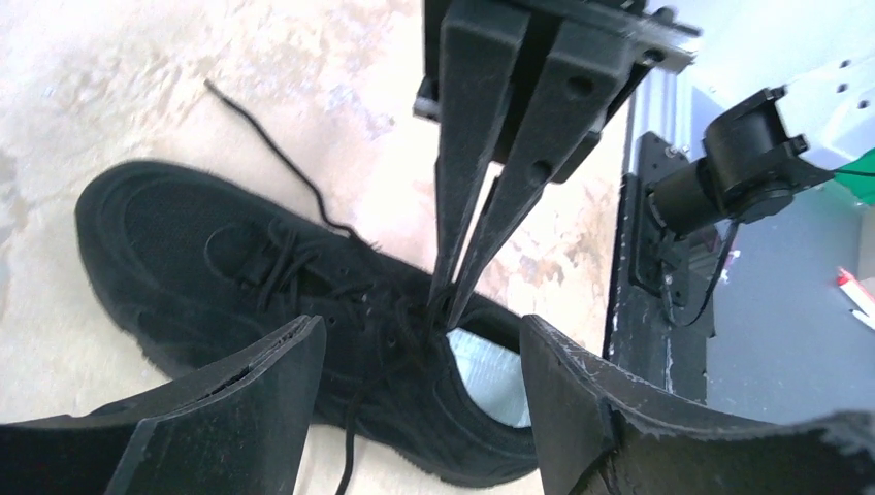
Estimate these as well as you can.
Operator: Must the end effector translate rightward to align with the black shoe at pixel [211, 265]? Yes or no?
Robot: No
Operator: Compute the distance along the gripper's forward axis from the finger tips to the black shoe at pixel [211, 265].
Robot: About 1.8 in
